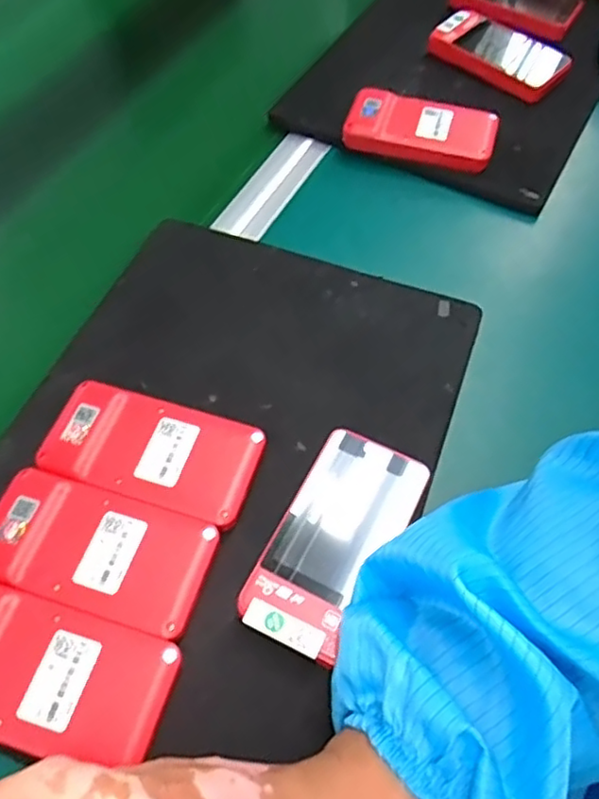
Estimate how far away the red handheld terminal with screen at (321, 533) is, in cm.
33.6
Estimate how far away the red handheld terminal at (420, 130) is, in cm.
51.9
